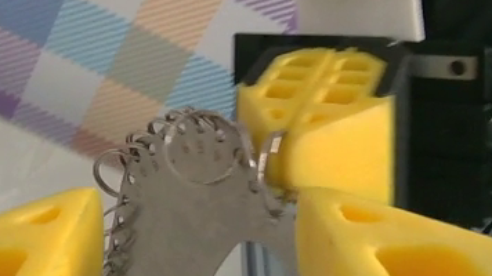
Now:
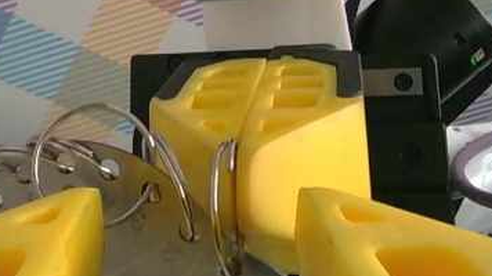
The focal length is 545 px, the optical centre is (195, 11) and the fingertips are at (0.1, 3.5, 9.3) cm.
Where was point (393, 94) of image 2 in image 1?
[447, 77]
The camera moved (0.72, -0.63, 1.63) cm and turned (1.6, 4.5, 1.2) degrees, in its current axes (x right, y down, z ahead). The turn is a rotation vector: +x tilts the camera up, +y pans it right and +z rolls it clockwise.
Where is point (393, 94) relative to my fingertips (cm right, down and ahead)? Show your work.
Same point in image 1: (447, 77)
Lens distortion: small
Corrected for the turn = (447, 77) rotated by (-1.6, -4.5, -1.2) degrees = (399, 85)
Shift in y = 85 − 94 = -9 px, too small to triangulate
Depth ≈ 17.6 cm
Right of the camera = (x − centre x) × depth ÷ focal length = (393 − 195) × 17.6 ÷ 545 = 6.4 cm
Down from the camera = (y − centre y) × depth ÷ focal length = (94 − 11) × 17.6 ÷ 545 = 2.7 cm
From the fingertips = (right, down, depth) − fingertips = (6.4, 2.7, 17.6) − (0.1, 3.5, 9.3) = (6.3, -0.8, 8.3) cm
Would the fingertips close on that exact spot? no
